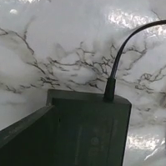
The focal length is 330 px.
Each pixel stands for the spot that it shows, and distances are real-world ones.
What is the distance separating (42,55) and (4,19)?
0.117 ft

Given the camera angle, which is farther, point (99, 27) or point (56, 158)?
point (99, 27)

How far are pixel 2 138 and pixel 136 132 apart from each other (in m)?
0.173

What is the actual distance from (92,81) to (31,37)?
2.20 inches

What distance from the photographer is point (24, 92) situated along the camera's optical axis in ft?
0.850

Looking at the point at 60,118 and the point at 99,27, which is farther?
the point at 99,27

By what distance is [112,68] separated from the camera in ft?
0.880

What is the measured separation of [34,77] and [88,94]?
42mm

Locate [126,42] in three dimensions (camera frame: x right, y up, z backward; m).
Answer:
(0.035, 0.033, -0.267)

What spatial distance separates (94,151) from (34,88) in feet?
0.217

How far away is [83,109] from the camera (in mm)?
231

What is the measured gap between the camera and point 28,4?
250mm

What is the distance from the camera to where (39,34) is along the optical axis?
0.835 feet

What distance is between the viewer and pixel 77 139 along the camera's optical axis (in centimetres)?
23.4

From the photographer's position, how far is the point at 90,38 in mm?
262

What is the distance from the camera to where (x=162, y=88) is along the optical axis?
0.279 meters

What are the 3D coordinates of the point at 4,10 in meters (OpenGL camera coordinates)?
(-0.053, 0.051, -0.248)

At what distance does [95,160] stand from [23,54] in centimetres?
9.3

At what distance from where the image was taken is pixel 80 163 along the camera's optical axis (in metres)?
0.238

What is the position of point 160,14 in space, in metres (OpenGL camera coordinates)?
(0.064, 0.057, -0.268)
